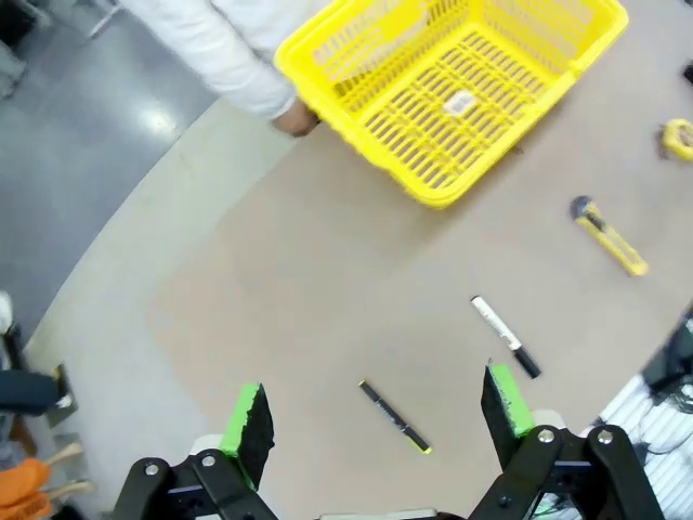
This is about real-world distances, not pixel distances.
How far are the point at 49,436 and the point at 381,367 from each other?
239.1 centimetres

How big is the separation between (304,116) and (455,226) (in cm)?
34.4

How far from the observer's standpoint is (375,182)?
542mm

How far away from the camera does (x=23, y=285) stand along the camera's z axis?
74.90 inches

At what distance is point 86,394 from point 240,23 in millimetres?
1998

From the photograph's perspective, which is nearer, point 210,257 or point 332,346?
point 332,346

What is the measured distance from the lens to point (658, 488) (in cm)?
51.7

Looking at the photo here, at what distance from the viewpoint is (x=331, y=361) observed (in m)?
0.53

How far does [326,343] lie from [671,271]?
523mm

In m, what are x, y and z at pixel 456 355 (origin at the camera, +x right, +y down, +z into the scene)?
(0.137, 0.101, 0.498)

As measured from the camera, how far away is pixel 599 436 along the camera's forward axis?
102 millimetres

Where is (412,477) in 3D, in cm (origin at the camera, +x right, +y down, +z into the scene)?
(8.2, 27.4, 49.2)

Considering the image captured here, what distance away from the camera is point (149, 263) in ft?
5.44

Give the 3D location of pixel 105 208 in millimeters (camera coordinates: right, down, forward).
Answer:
(-1316, -376, 1773)

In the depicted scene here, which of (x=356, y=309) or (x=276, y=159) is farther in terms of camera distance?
(x=276, y=159)

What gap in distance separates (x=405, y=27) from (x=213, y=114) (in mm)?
1498

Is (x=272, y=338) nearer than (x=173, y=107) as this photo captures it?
Yes

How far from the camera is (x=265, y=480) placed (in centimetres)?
53.3

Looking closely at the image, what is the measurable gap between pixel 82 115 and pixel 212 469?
271.6cm

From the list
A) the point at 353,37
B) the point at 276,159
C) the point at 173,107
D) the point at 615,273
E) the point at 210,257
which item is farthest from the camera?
the point at 173,107

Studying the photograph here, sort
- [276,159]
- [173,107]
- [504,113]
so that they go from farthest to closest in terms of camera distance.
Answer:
[173,107], [276,159], [504,113]

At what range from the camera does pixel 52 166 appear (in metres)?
1.95

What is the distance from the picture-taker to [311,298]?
1.792ft
